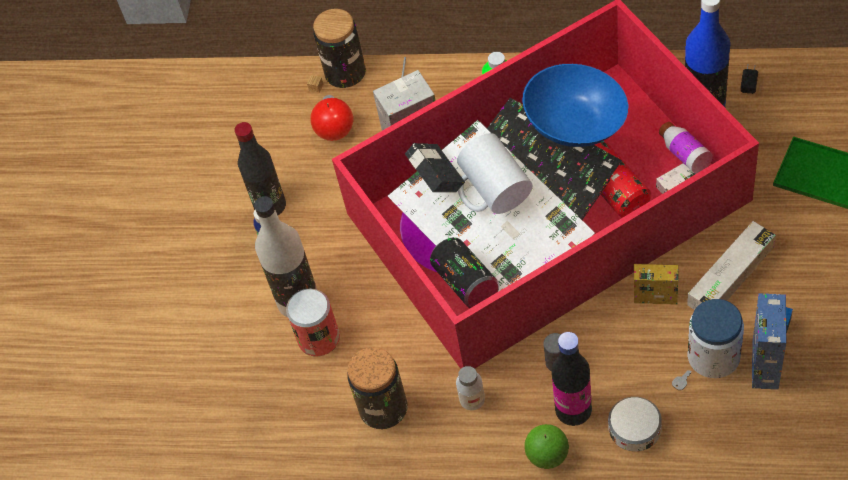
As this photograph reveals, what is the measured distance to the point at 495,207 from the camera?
101.55 inches

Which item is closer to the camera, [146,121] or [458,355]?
[458,355]

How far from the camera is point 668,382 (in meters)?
2.52

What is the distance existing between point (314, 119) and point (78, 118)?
0.49m

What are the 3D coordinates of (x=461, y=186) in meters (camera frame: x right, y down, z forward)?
(0.064, -0.092, 2.641)

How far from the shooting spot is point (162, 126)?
294.1 cm

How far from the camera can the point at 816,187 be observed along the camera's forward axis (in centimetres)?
269.2

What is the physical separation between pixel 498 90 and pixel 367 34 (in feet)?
4.17

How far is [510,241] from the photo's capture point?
2.61 metres

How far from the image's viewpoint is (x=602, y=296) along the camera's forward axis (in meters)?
2.63

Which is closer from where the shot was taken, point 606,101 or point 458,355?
point 458,355

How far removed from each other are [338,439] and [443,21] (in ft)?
5.51

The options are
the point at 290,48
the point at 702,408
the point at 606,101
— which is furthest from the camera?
the point at 290,48

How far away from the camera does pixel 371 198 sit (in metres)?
2.77

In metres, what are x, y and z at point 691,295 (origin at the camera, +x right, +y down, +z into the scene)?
(0.446, 0.093, 2.561)

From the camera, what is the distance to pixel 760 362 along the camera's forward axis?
2.42 meters

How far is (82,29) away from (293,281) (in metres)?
1.77
